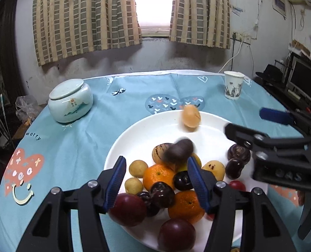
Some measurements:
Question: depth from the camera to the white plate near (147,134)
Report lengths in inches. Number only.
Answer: 9.8

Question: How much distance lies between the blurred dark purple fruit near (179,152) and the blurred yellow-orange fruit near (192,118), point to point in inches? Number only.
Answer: 4.2

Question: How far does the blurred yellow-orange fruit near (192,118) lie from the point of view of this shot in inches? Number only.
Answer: 9.7

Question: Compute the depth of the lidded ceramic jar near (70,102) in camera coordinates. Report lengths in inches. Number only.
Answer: 10.6

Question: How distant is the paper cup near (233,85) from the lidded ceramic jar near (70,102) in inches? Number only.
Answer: 18.0

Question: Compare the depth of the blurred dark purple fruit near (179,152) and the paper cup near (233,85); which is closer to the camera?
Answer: blurred dark purple fruit

